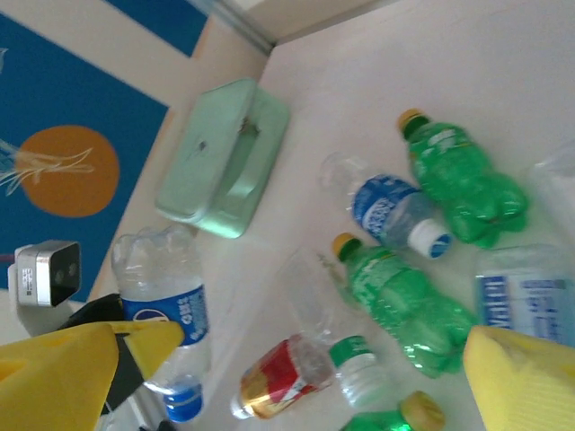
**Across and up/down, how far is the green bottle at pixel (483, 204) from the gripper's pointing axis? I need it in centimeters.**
14.5 cm to the right and 3.8 cm down.

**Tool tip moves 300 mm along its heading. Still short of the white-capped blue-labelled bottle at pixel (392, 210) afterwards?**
No.

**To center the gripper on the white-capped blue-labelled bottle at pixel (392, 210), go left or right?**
Right.

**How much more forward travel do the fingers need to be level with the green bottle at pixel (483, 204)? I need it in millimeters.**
170 mm.

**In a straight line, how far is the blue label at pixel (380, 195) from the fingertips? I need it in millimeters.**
254 mm.

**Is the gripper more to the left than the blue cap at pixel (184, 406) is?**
No.

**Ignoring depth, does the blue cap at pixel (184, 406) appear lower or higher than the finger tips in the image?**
Lower.

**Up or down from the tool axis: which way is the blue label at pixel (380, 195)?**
Down.

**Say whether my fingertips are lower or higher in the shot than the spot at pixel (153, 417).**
Higher.

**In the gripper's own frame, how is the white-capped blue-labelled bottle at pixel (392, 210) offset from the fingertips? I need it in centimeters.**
9.2 cm to the right, 6.6 cm down and 21.6 cm forward.

